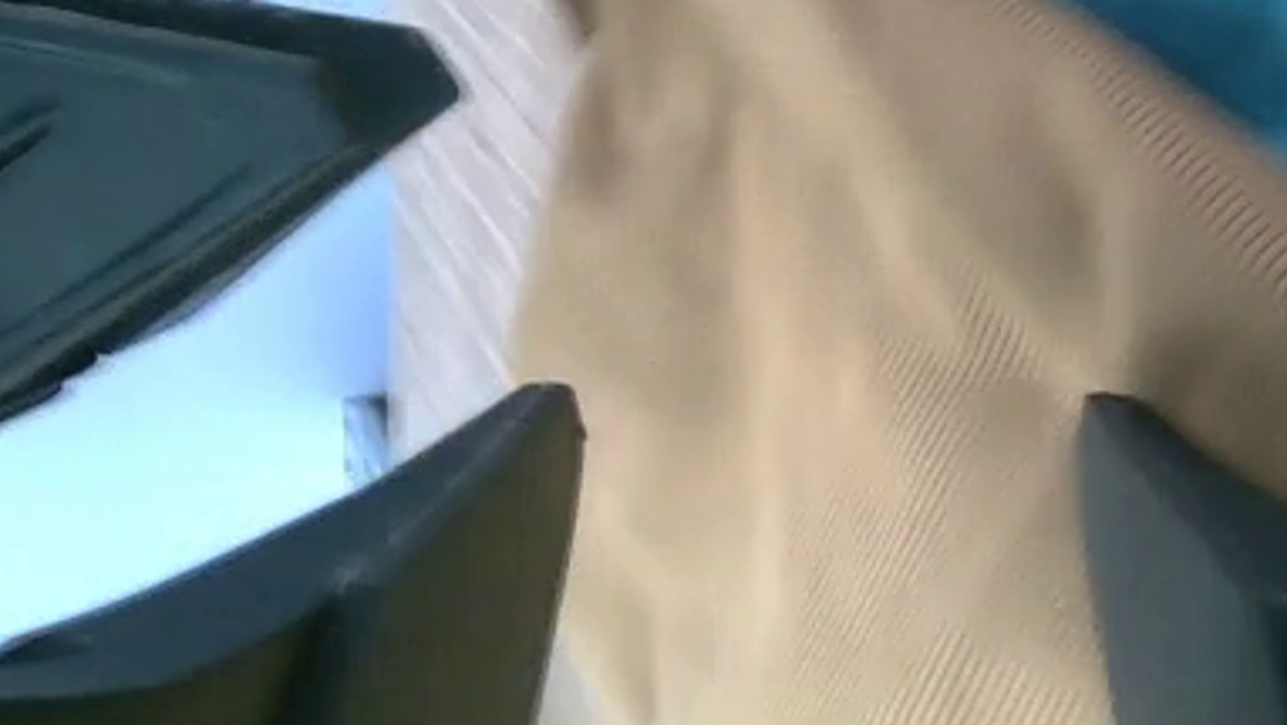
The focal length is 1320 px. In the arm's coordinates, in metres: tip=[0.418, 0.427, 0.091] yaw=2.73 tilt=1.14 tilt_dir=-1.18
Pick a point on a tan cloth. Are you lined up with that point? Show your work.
Tan cloth: at (881, 214)
Going straight down, the gripper lands at: (969, 385)
Offset right in the picture ≈ -0.015 m
Offset up in the picture ≈ 0.020 m
Picture right, in the arm's axes = (cos(yaw), sin(yaw)) = (cos(2.73), sin(2.73)) = (-0.916, 0.400)
Picture up, in the arm's axes = (-sin(yaw), cos(yaw)) = (-0.400, -0.916)
Move = offset right × picture right + offset up × picture up = -0.015 × (-0.916, 0.400) + 0.020 × (-0.400, -0.916) = (0.006, -0.024) m
Goal = tip + move = (0.418, 0.427) + (0.006, -0.024) = (0.424, 0.403) m
Distance to move = √(0.006² + (-0.024)²) = 0.025 m
Lined up (within 0.02 m)? 0.025 ≥ 0.02, so no
